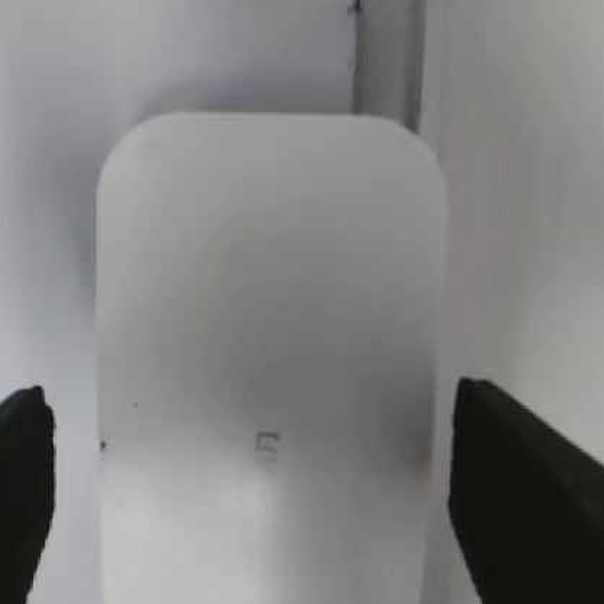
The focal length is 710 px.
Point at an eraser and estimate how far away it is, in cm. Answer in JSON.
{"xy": [269, 398], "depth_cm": 13.0}
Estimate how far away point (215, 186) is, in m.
0.125
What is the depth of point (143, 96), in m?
0.153
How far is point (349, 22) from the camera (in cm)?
15.0
